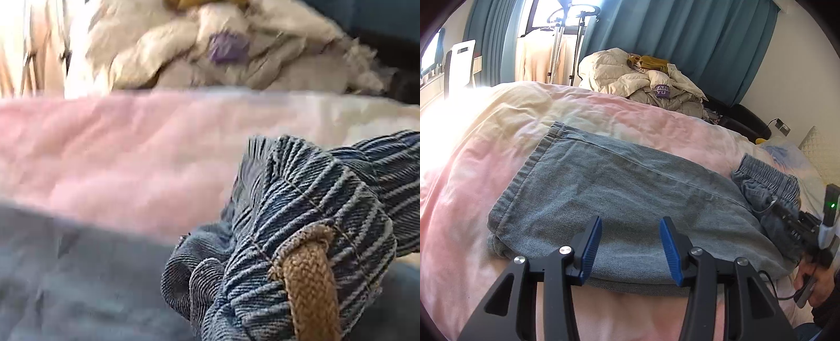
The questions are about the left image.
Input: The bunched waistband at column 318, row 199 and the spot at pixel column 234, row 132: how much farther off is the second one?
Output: 30.9cm
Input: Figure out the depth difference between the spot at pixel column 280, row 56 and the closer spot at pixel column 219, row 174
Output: 55.8cm
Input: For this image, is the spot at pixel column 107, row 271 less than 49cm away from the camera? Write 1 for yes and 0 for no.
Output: 1
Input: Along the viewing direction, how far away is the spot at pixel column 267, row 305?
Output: 7.9cm
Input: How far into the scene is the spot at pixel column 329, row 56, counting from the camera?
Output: 94.4cm
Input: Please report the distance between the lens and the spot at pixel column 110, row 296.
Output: 20.6cm
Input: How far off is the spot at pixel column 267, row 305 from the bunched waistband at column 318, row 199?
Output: 3.2cm
